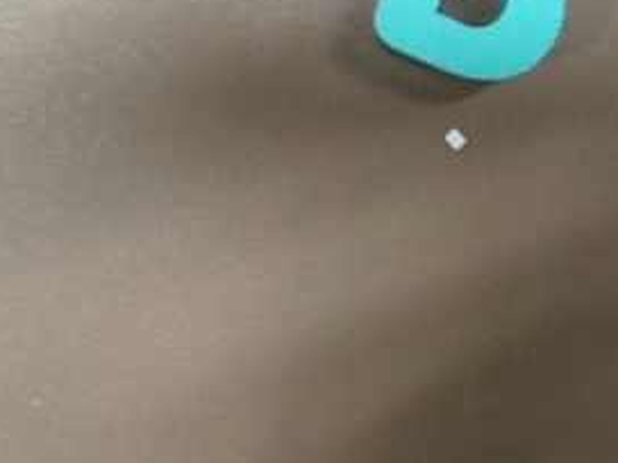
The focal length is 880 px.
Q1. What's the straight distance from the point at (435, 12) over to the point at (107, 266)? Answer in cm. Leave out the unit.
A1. 6

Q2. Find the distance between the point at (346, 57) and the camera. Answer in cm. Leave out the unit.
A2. 13

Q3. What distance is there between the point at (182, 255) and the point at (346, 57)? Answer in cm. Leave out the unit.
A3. 4

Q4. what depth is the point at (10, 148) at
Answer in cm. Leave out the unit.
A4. 14

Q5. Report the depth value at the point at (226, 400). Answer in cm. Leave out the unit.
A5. 15

